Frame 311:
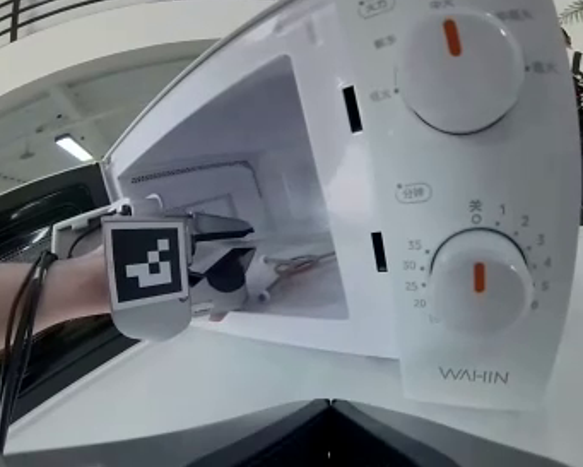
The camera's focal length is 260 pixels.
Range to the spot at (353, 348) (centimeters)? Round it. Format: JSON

{"answer_cm": 17}

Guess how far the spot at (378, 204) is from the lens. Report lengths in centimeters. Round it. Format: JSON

{"answer_cm": 10}

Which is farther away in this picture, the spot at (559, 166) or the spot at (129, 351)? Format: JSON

{"answer": "spot at (129, 351)"}

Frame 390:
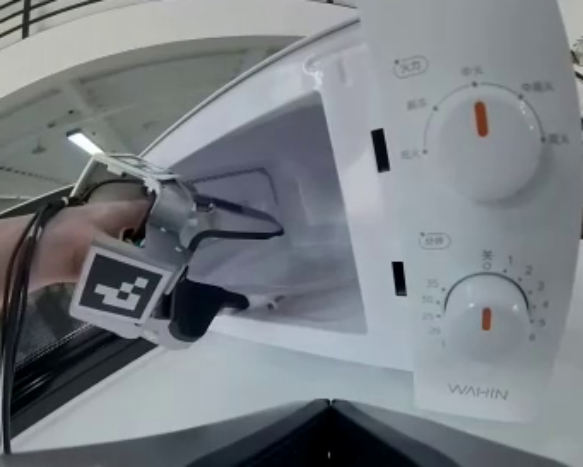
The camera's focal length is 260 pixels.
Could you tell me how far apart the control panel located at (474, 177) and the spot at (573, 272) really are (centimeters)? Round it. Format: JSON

{"answer_cm": 6}

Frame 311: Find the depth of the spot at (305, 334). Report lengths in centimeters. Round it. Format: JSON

{"answer_cm": 20}

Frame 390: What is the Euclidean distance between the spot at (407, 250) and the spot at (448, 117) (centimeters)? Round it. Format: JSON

{"answer_cm": 6}

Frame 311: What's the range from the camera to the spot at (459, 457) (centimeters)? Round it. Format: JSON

{"answer_cm": 5}

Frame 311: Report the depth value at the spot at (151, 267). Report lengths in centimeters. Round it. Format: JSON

{"answer_cm": 16}

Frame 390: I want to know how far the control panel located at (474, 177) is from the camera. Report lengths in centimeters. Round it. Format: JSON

{"answer_cm": 7}

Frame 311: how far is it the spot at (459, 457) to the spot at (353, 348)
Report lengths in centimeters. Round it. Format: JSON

{"answer_cm": 12}

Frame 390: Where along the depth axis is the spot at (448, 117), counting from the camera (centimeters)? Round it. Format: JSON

{"answer_cm": 7}

